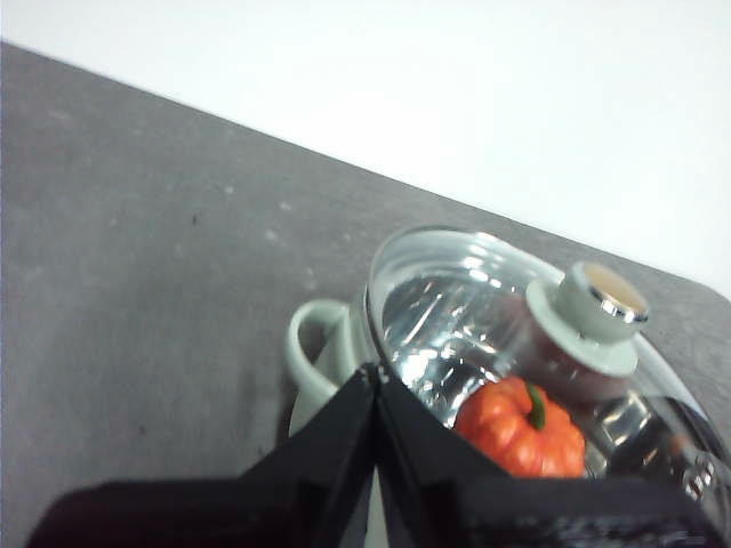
Input: Cropping slivers off the image's lower edge, which object is lost sooner, the pumpkin at (522, 428) or the smooth knob at (594, 309)?
Output: The pumpkin.
Input: Reading the picture as a north-up map, is the smooth knob at (594, 309) further south than the pumpkin at (522, 428)?
Output: No.
Input: Sliding the camera sideways to get the pumpkin at (522, 428) out of the shot quickest, which way should it move, right or left?
Output: Left.
Input: To blur out the smooth knob at (594, 309) for privacy, which half of the image should I blur, right or left?
Output: Right.
Input: Where, right or left, would the pumpkin at (522, 428) be in a left-right mirrored copy of the picture?
Output: Left.
